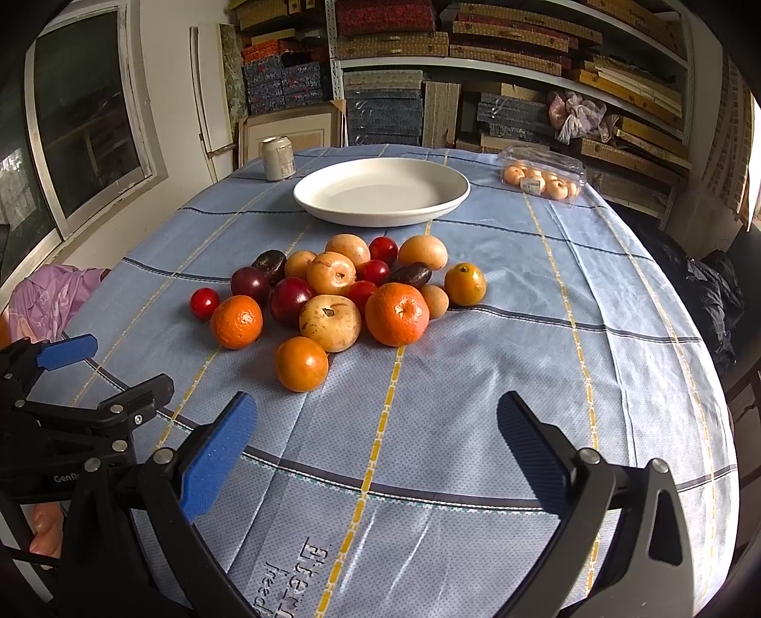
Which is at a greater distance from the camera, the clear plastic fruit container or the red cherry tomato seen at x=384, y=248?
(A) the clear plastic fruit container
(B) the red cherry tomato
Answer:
A
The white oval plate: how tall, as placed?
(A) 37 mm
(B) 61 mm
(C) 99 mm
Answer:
A
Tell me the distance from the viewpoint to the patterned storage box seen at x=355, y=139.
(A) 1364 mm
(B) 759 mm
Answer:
A
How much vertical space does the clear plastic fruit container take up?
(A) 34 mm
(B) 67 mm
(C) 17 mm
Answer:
B
